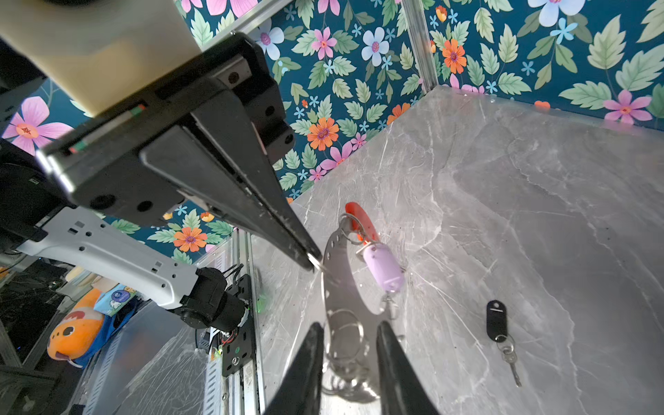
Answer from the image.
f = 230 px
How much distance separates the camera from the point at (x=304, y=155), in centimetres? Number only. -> 73.7
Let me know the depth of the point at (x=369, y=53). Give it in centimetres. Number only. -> 66.8
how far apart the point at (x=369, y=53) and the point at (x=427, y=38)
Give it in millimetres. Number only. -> 172
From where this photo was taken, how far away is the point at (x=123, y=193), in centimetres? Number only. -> 10.0
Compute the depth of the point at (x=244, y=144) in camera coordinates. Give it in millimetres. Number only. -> 102
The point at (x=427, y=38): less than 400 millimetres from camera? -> no
